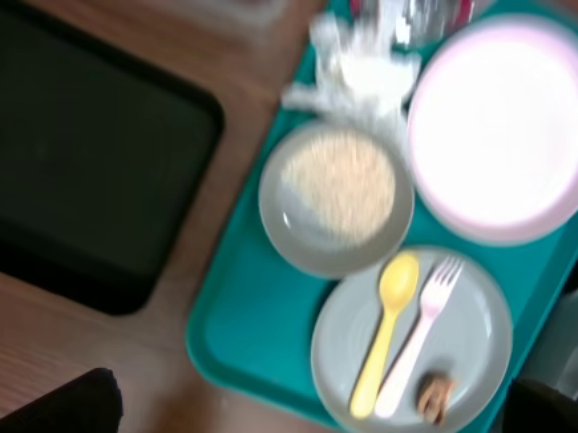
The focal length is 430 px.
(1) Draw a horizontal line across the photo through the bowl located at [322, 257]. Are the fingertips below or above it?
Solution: The fingertips appear below the bowl located at [322, 257] in the photo.
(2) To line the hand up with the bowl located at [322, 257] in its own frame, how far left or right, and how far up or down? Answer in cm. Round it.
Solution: Right by 1 centimeter, then down by 10 centimeters.
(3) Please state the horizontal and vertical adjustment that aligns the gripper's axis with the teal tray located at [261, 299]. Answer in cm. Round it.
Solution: Left by 5 centimeters, then down by 14 centimeters.
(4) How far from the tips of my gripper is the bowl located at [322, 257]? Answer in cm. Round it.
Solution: 27 centimeters.
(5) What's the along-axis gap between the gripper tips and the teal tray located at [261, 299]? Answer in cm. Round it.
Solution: 25 centimeters.
